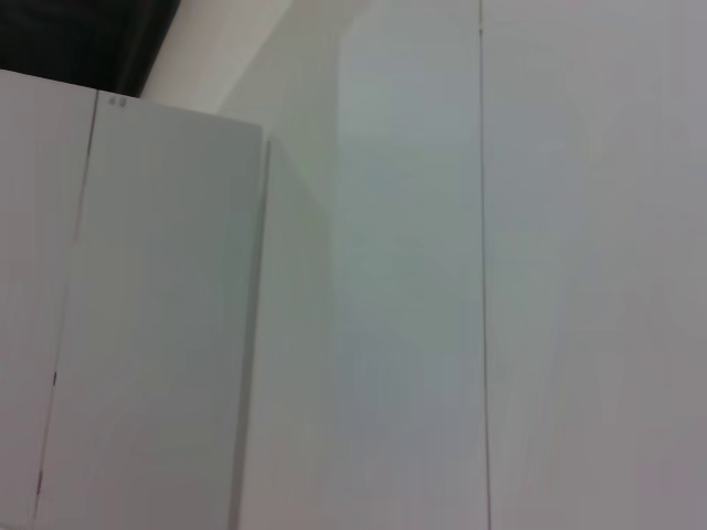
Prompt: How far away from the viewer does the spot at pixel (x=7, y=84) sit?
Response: 1.313 m

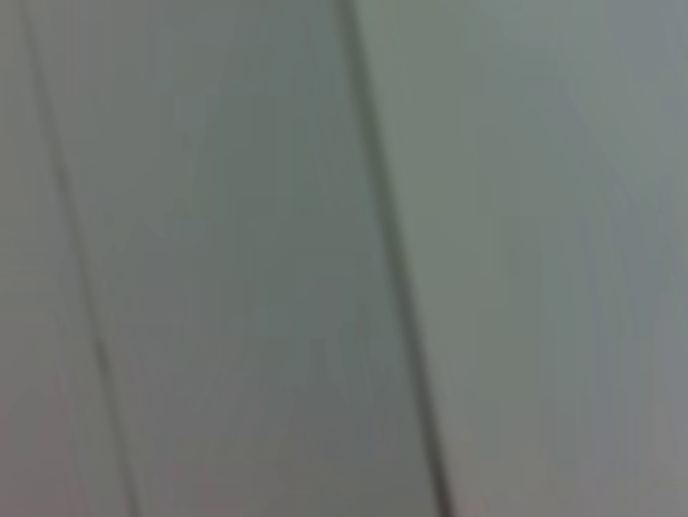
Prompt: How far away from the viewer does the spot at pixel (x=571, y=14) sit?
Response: 0.764 m

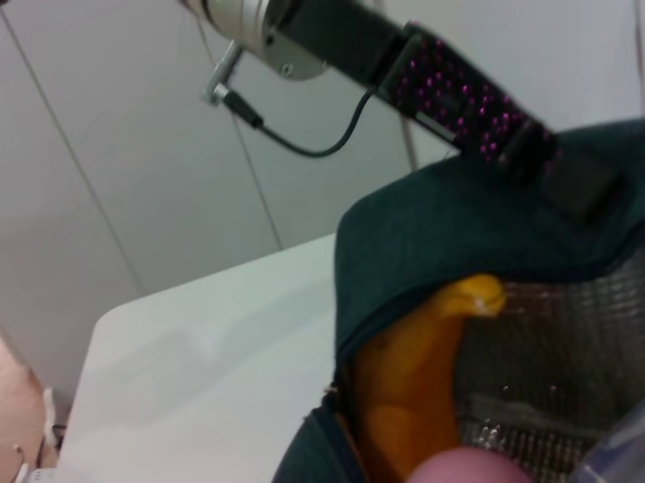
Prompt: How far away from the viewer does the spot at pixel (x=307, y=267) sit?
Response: 0.633 m

